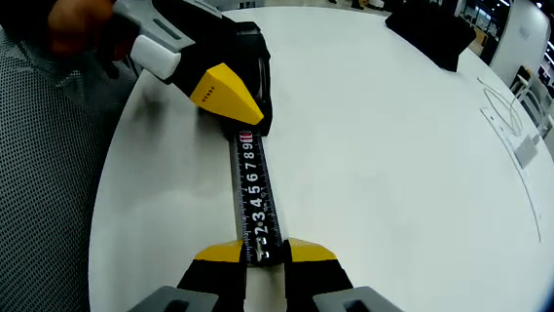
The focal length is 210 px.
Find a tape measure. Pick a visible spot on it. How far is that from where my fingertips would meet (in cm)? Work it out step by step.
Where the fingertips would meet: pixel (265, 239), depth ≈ 12.5 cm
Tape measure: pixel (254, 201), depth ≈ 13.2 cm
Ahead = object depth − fingertip depth = 13.2 − 12.5 = 0.7 cm
Right of the fingertips ≈ -0.7 cm
Down from the fingertips ≈ -2.5 cm
Distance = √(ahead² + right² + down²) = √(0.7² + (-0.7)² + (-2.5)²) = 2.7 cm
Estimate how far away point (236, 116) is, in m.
0.136
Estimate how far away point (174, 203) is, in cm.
14.5
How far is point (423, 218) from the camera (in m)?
0.124
